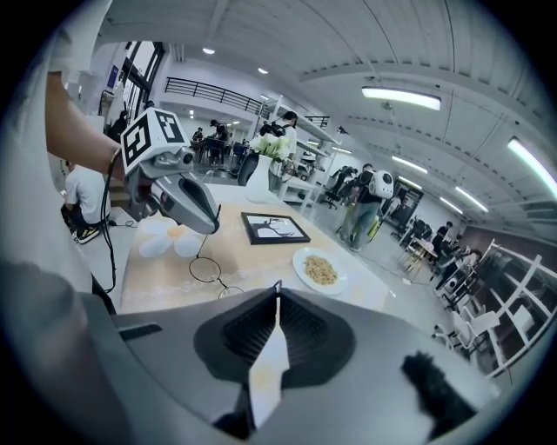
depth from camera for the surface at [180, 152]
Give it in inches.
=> Around 6.0 in.
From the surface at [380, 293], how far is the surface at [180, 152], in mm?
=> Around 571 mm.
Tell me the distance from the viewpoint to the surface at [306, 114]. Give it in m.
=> Around 4.029 m.
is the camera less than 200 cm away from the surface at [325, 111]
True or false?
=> False.
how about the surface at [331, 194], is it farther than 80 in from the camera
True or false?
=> True.
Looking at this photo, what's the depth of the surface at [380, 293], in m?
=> Around 0.309 m.
